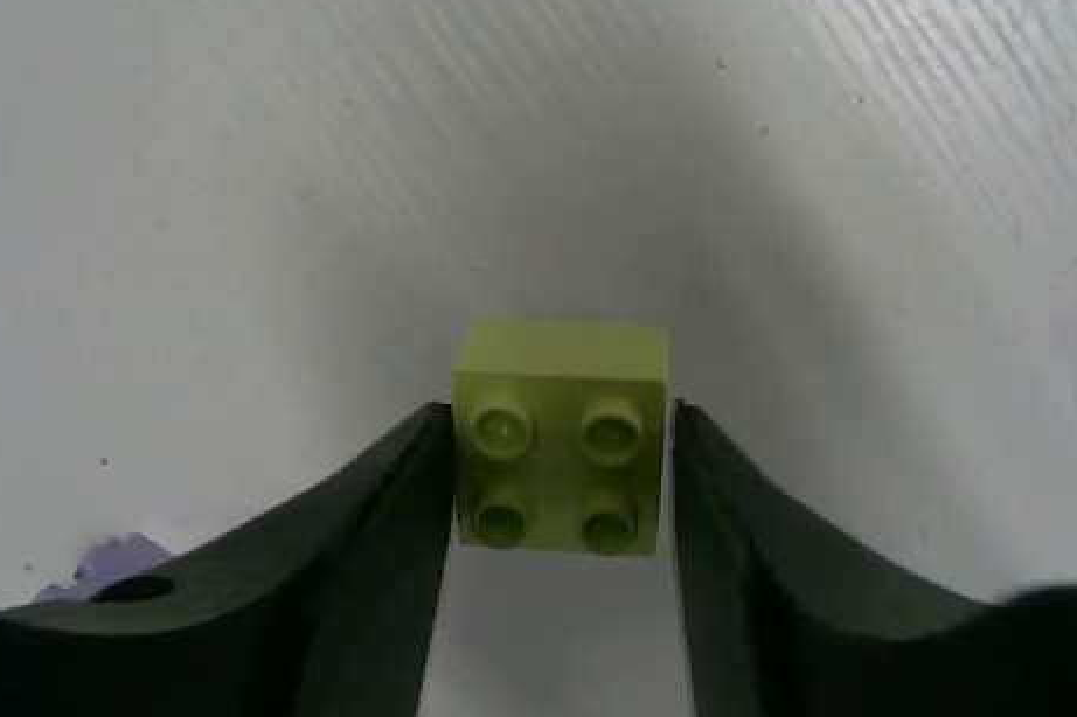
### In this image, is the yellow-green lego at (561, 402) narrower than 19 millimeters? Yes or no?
No.

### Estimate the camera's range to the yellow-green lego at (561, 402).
~133 millimeters.

